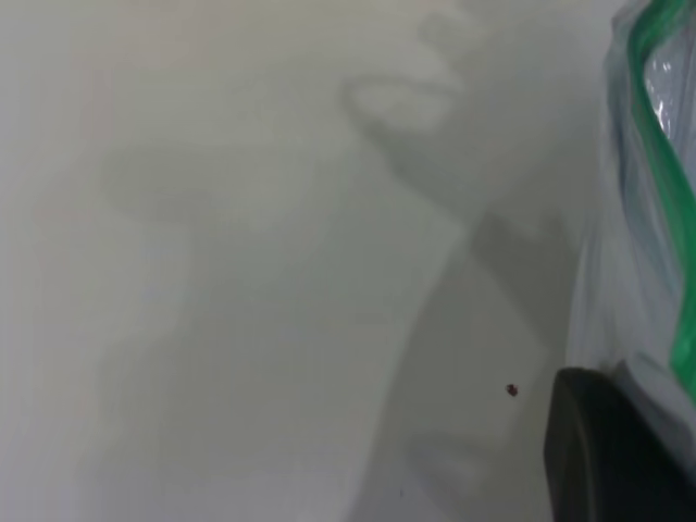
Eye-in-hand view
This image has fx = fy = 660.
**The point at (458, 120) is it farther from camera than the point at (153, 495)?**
yes

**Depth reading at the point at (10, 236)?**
around 27.3 cm

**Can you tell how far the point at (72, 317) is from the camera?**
around 26.1 cm

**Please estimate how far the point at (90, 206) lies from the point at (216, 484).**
around 13.1 cm

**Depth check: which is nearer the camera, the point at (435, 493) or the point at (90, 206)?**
the point at (435, 493)

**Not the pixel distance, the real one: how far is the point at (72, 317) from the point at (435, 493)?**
around 15.4 cm

